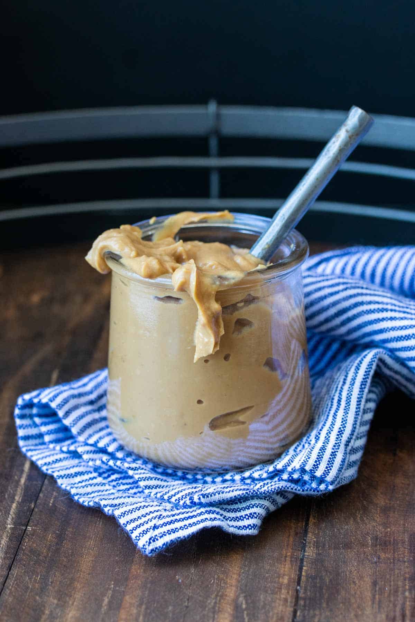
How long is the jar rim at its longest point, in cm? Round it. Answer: About 8cm.
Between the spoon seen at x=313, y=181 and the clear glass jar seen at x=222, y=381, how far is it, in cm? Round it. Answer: About 8cm.
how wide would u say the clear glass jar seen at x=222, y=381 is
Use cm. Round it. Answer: About 8cm.
